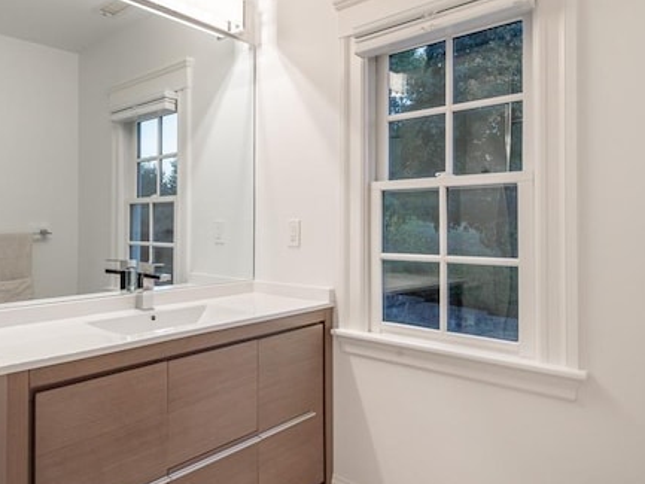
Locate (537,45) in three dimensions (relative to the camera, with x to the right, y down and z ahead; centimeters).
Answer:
(68, -63, 161)

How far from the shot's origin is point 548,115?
161 centimetres

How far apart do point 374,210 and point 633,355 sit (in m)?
0.98

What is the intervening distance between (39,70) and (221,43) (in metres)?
0.91

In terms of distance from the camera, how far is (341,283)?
213 cm

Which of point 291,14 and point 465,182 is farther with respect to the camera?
point 291,14

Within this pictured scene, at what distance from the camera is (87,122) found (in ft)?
6.03

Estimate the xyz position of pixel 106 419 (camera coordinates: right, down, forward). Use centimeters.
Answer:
(-61, 49, 134)

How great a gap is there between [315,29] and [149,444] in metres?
1.80

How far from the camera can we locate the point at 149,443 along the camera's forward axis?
1.45 m

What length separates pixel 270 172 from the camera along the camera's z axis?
7.80 ft

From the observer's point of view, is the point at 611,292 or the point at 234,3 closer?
the point at 611,292

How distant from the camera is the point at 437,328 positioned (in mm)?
1930

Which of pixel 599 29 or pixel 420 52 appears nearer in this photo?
pixel 599 29

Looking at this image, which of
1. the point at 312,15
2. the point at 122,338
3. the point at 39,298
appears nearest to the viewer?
the point at 122,338

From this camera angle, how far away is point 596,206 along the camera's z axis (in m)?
1.55

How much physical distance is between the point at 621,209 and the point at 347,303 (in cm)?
104

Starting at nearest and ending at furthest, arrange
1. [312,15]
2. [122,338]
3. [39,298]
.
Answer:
[122,338]
[39,298]
[312,15]

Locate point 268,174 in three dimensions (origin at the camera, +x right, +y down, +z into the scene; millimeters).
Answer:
(-269, -332, 2384)

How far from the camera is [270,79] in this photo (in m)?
2.36

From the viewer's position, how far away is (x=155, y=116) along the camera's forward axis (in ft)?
6.81

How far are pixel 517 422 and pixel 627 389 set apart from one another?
348mm

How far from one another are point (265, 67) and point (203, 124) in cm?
43
